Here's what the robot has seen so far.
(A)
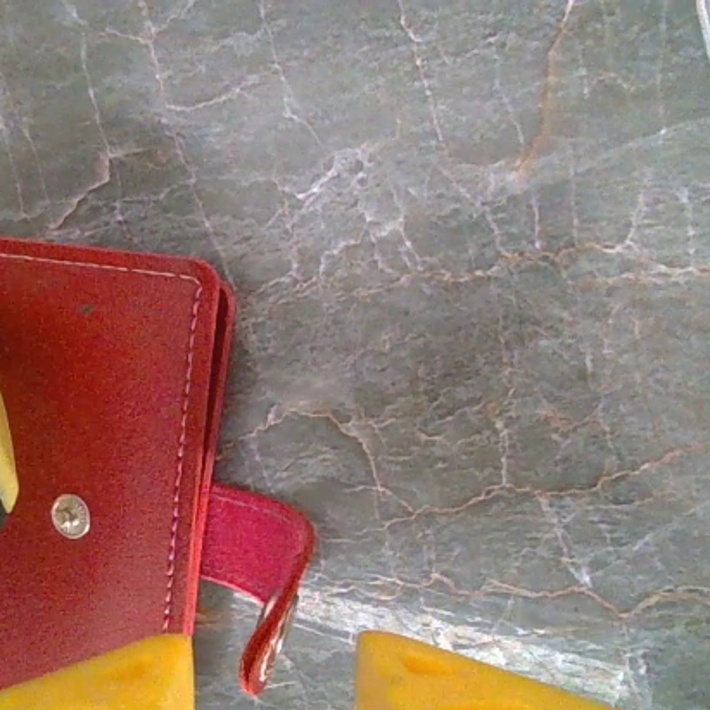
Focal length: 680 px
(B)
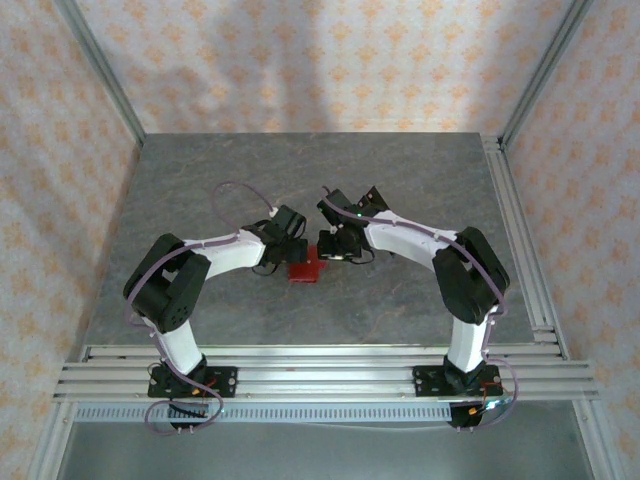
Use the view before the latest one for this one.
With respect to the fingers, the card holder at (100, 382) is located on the left.
